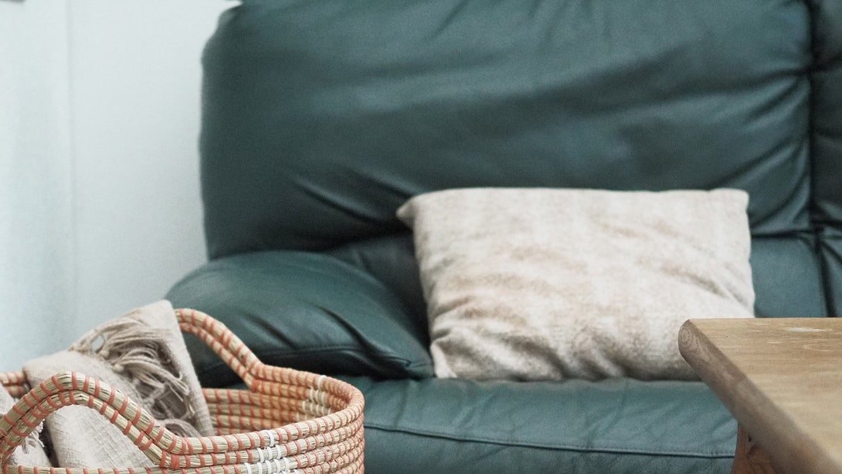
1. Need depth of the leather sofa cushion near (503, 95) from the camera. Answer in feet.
7.9
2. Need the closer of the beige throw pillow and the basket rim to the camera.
basket rim
